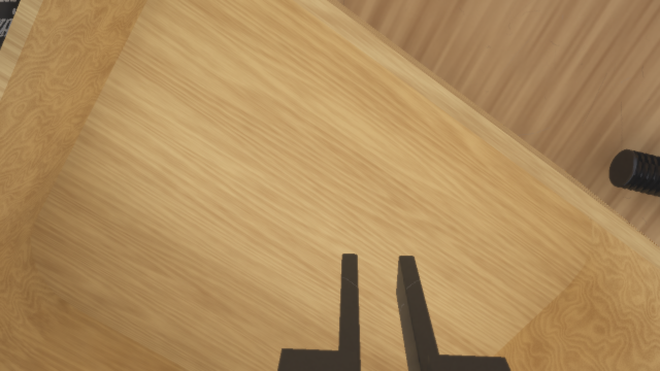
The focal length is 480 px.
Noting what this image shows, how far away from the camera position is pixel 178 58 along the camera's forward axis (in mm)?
239

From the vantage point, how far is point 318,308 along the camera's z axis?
11.38 inches

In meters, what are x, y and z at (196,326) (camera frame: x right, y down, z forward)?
(-0.084, 0.088, 0.298)

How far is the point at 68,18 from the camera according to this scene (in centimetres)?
17.3

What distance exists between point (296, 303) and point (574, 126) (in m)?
0.18

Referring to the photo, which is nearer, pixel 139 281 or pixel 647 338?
pixel 647 338

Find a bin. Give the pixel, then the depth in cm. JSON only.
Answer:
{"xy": [256, 192], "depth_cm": 26.3}

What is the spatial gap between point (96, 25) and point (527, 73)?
0.20m

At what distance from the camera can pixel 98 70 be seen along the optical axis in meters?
0.23

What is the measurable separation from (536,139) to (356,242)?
0.365 feet

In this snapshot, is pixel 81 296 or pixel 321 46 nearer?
pixel 321 46

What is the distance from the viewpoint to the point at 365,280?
0.920 feet

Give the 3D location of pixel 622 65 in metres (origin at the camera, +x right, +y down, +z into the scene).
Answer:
(0.143, -0.059, 0.233)

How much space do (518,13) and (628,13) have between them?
0.05 metres

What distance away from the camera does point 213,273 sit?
284mm

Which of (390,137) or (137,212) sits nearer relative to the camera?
(390,137)

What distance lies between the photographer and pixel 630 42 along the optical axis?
22.9 centimetres

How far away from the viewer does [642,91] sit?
9.32 inches
